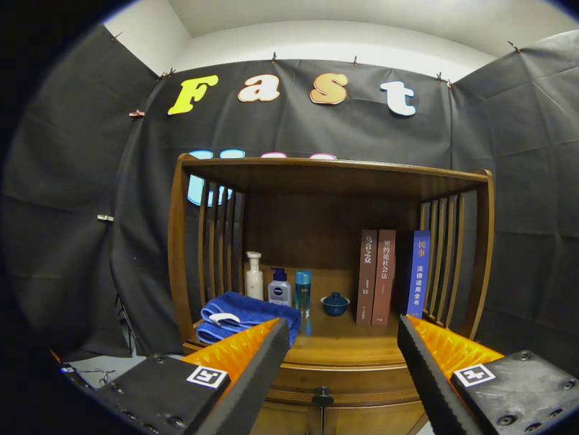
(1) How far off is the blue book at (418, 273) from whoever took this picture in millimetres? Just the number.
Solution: 454
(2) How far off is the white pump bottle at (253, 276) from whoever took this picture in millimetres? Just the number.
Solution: 582
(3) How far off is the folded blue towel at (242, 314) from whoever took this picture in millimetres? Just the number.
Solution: 431
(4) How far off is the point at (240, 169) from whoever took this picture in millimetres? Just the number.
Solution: 427
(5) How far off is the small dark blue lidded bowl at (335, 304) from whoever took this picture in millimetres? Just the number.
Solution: 547
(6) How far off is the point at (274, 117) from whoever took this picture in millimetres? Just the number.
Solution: 1275
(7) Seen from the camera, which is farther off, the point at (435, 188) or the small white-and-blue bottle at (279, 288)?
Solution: small white-and-blue bottle at (279, 288)
